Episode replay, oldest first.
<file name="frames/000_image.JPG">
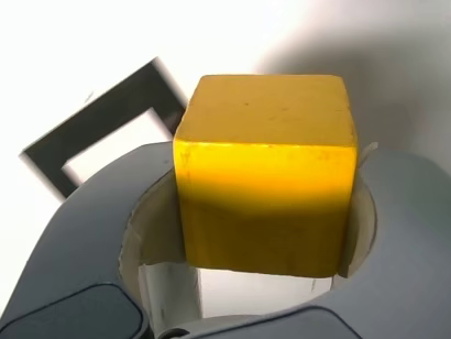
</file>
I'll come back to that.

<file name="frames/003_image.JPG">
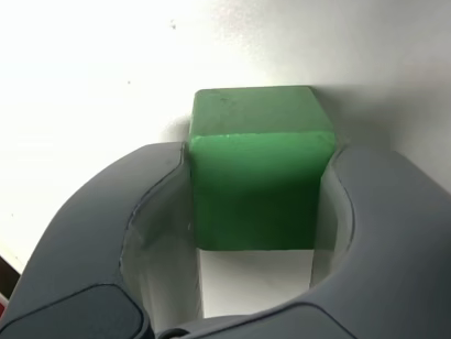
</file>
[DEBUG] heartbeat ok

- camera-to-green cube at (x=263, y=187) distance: 5 inches
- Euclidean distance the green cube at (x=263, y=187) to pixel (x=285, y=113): 1 inch
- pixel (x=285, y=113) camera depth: 5 inches
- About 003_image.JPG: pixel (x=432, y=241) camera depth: 3 inches
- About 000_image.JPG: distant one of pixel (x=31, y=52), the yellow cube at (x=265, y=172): Pixel (x=31, y=52)
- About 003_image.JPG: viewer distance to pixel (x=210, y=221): 5 inches
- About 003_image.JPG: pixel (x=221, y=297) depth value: 8 inches
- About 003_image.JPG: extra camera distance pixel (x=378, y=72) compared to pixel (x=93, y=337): 3 inches
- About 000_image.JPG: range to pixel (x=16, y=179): 9 inches
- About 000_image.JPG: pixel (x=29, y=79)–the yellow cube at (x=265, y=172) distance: 6 inches
